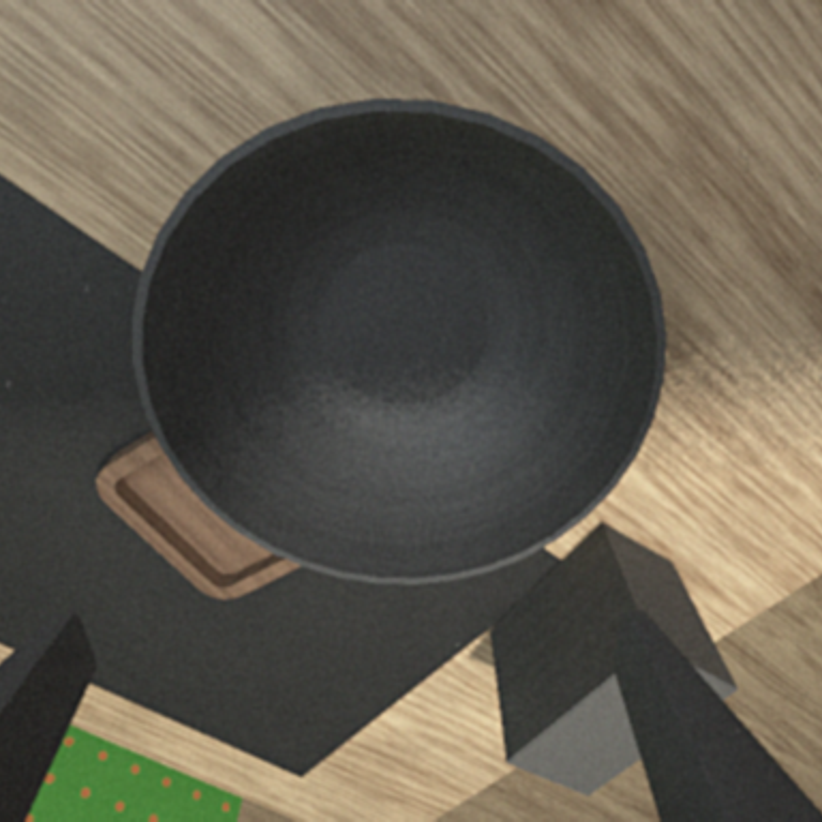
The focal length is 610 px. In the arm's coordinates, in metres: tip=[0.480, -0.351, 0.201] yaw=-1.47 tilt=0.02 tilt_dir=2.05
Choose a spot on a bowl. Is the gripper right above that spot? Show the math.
Bowl: pixel (399, 341)
Spot straight below the gripper: (391, 323)
Gap right in the picture ≈ 0.003 m
Gap up in the picture ≈ -0.007 m
Picture right, in the arm's axes = (cos(yaw), sin(yaw)) = (cos(-1.47), sin(-1.47)) = (0.101, -0.995)
Picture up, in the arm's axes = (-sin(yaw), cos(yaw)) = (0.995, 0.101)
Move = gap right × picture right + gap up × picture up = 0.003 × (0.101, -0.995) + (-0.007) × (0.995, 0.101) = (-0.007, -0.004) m
Goal = tip + move = (0.480, -0.351) + (-0.007, -0.004) = (0.473, -0.355) m
Distance to move = √((-0.007)² + (-0.004)²) = 0.008 m
Lined up (within 0.02 m)? 0.008 < 0.02, so yes
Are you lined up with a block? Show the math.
Block: pixel (574, 651)
Spot straight below the gripper: (391, 323)
Gap right in the picture ≈ 0.085 m
Gap up in the picture ≈ -0.138 m
Picture right, in the arm's axes = (cos(yaw), sin(yaw)) = (cos(-1.47), sin(-1.47)) = (0.101, -0.995)
Picture up, in the arm's axes = (-sin(yaw), cos(yaw)) = (0.995, 0.101)
Move = gap right × picture right + gap up × picture up = 0.085 × (0.101, -0.995) + (-0.138) × (0.995, 0.101) = (-0.129, -0.099) m
Goal = tip + move = (0.480, -0.351) + (-0.129, -0.099) = (0.351, -0.450) m
Distance to move = √((-0.129)² + (-0.099)²) = 0.163 m
Lined up (within 0.02 m)? 0.163 ≥ 0.02, so no
